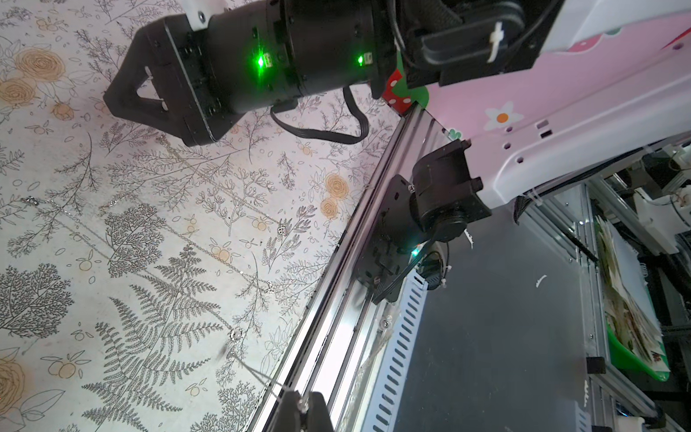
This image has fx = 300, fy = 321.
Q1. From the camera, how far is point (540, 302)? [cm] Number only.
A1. 56.4

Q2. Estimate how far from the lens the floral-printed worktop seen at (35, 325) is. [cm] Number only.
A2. 20.1

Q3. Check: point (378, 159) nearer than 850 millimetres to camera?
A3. Yes

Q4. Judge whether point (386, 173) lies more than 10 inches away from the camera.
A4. Yes

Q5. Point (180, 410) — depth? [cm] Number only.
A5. 23.1

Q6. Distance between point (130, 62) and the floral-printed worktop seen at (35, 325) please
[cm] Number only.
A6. 20.3

